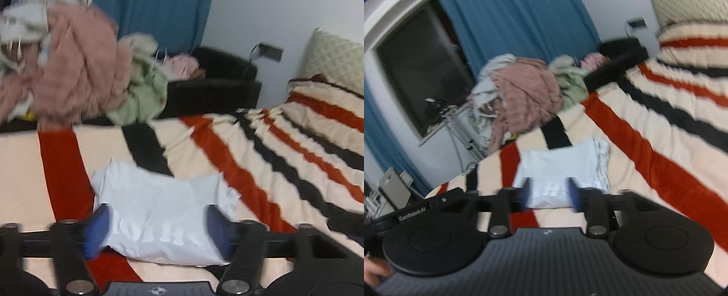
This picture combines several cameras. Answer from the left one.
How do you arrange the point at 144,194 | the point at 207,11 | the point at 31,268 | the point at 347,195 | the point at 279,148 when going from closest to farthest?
the point at 31,268 → the point at 144,194 → the point at 347,195 → the point at 279,148 → the point at 207,11

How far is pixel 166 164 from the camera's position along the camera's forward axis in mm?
629

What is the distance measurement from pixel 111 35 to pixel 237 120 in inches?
28.89

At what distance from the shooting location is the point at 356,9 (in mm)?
1053

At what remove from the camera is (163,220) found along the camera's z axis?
1.415 feet

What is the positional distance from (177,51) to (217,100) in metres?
0.786

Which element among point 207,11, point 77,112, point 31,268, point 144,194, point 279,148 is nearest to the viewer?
point 31,268

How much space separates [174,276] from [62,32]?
1.001m

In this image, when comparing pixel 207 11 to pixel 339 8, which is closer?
pixel 339 8

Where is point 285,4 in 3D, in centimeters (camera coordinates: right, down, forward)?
(66.9, -89.2, 141.0)

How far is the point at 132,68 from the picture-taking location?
128.9 cm

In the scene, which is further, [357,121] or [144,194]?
[357,121]

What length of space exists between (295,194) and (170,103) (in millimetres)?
801

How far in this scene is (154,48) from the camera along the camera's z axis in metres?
1.608

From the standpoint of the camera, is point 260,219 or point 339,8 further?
point 339,8

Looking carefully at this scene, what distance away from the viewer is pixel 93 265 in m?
0.349

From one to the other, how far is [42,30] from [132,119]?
0.603 metres

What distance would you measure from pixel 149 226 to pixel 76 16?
0.995 meters

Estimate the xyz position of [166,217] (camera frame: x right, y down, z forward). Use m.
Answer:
(-0.025, 0.119, 0.443)

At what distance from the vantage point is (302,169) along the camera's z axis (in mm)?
759

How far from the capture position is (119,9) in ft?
5.038

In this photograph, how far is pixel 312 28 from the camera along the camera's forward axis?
1.308 metres

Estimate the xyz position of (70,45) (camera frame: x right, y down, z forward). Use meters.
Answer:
(-0.452, -0.426, 0.971)
